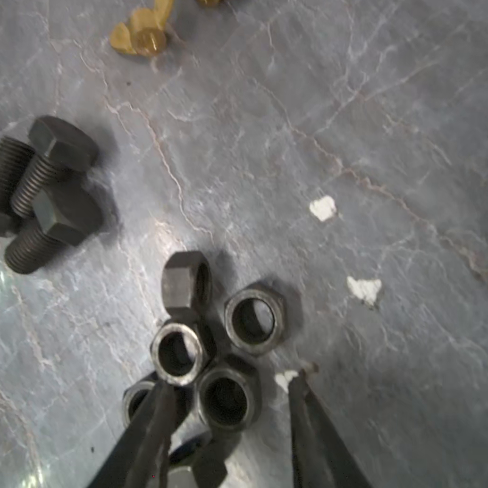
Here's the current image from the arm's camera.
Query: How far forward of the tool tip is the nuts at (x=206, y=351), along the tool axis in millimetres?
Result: 19 millimeters
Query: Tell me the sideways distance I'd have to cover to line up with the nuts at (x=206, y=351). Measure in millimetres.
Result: Left by 6 millimeters
